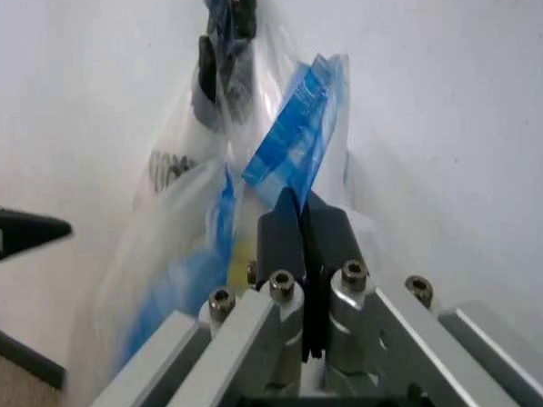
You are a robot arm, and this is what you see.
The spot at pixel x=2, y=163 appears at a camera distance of 54.2 cm.
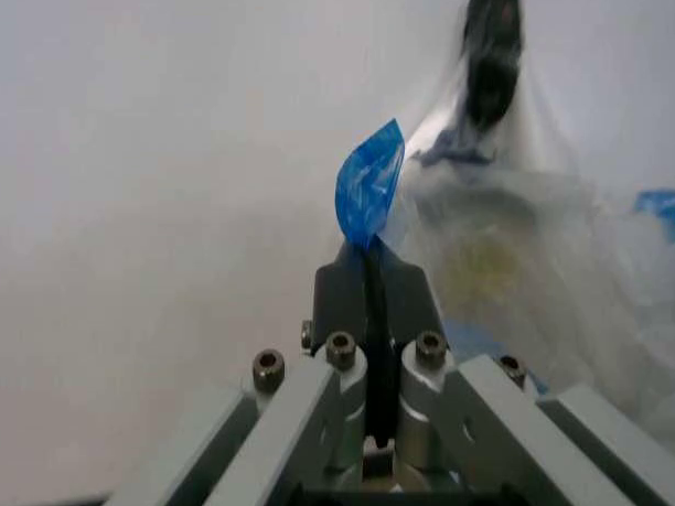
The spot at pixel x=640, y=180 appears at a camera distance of 49.5 cm.
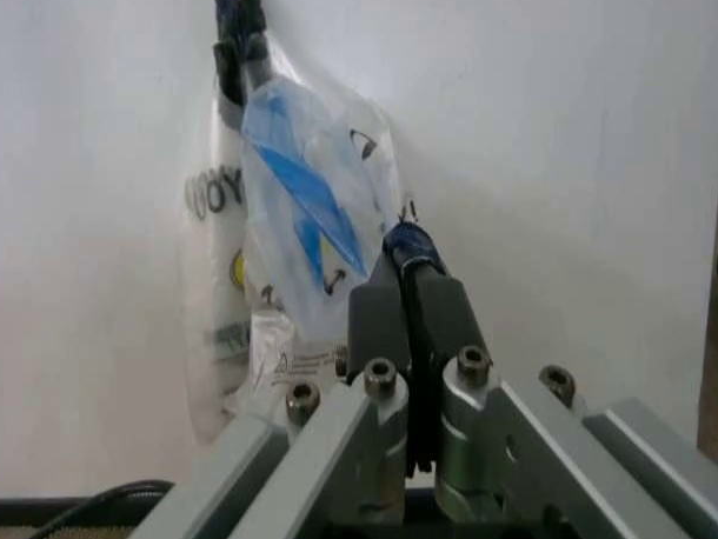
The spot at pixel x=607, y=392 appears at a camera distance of 48.7 cm.
